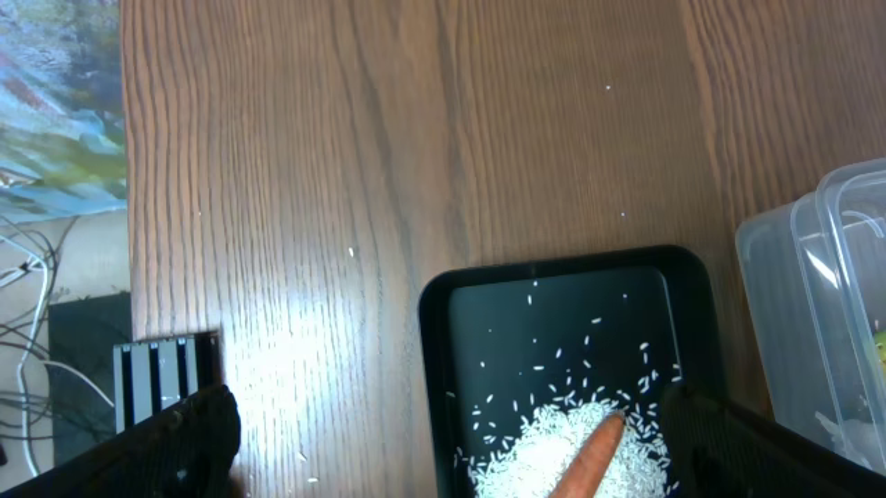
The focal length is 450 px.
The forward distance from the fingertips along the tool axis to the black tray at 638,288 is 206 mm.
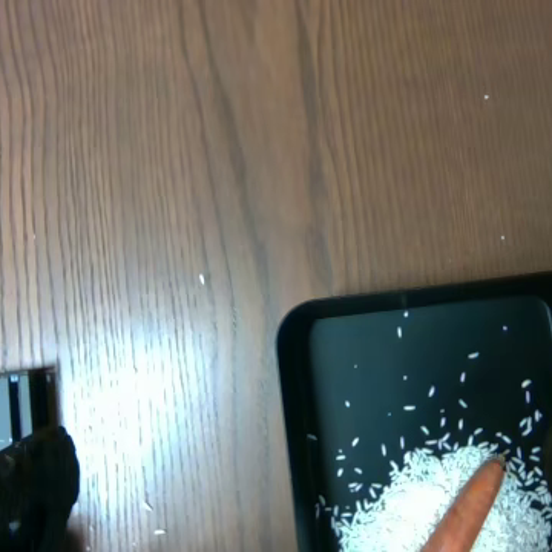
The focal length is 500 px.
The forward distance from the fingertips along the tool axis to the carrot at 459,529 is 124 mm.
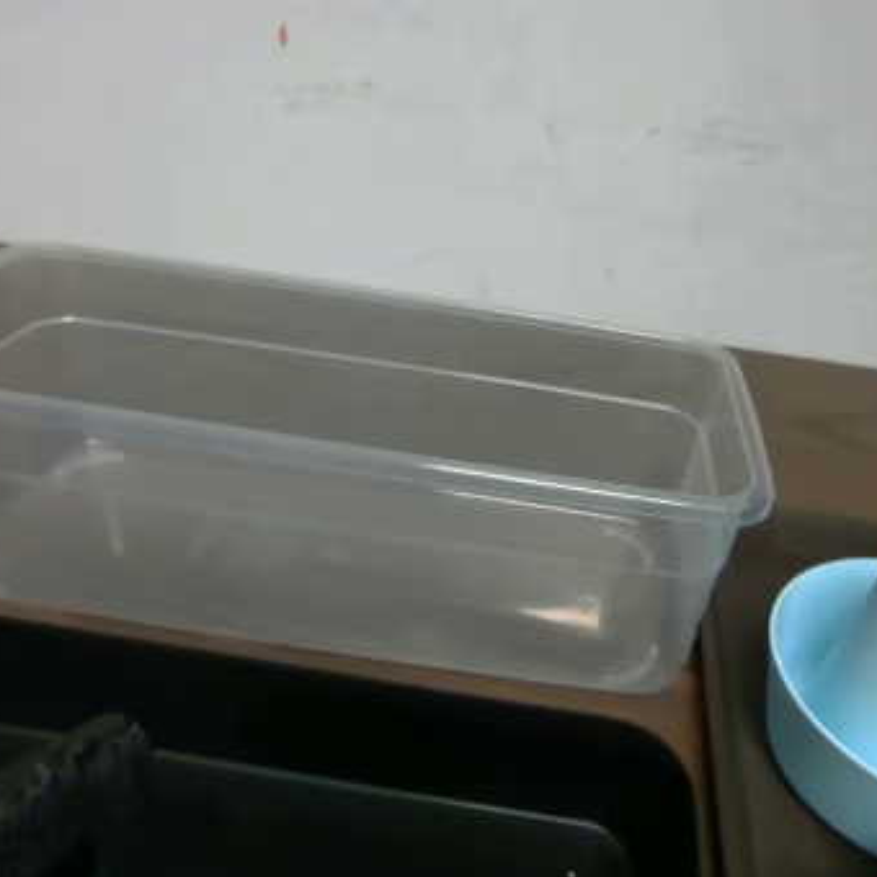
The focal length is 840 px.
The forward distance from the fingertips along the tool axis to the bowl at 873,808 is 115 mm.
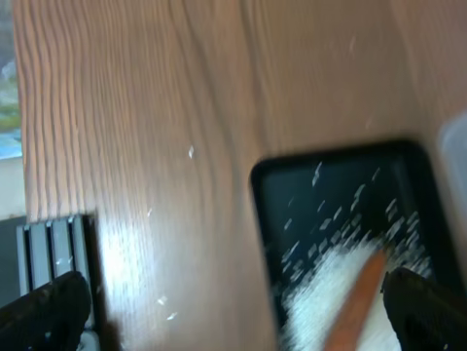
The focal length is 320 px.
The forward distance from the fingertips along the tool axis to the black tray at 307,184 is 229 mm.
